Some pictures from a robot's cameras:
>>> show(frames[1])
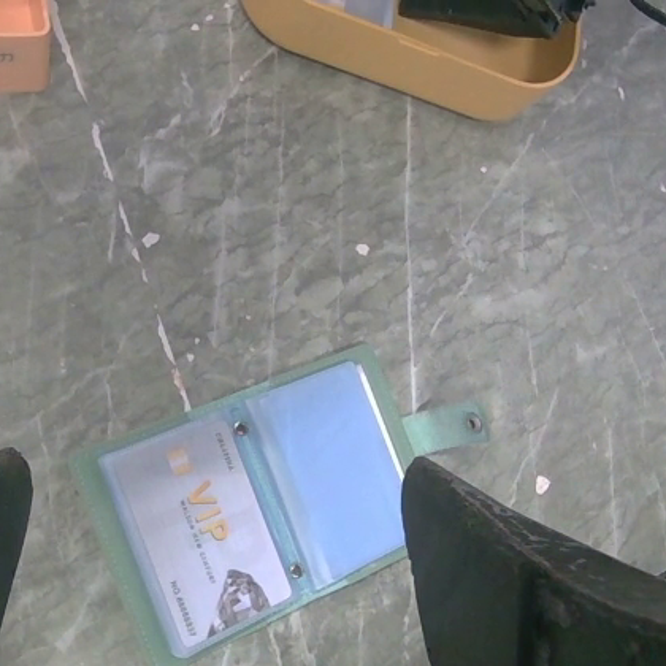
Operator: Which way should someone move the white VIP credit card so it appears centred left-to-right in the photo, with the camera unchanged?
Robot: Right.
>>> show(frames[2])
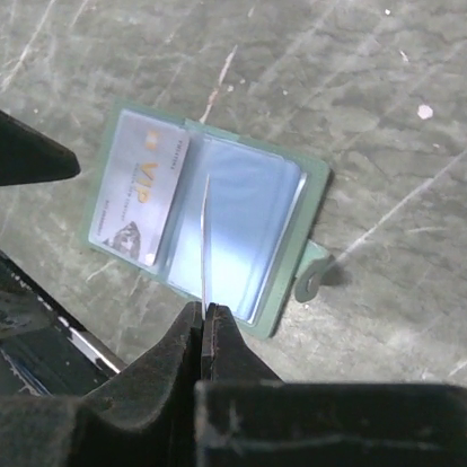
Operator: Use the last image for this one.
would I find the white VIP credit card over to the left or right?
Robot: Left.
